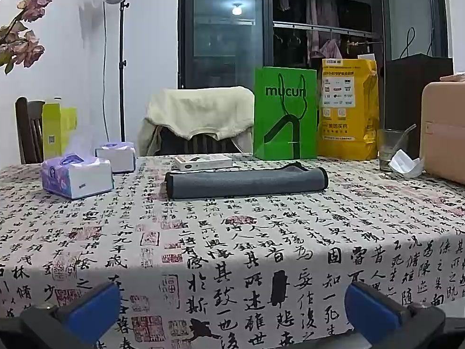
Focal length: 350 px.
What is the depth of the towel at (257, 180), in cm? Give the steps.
Actual size ≈ 29.5 cm
Endpoints: (166, 187), (327, 175)
Apparent size = √((327 - 166)² + (187 - 175)²) = 161 px
Depth = focal length × actual size / apparent size = 350 × 29.5 / 161 = 64.1 cm
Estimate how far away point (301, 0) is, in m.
3.232
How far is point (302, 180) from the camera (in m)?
0.635
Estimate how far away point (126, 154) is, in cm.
82.7
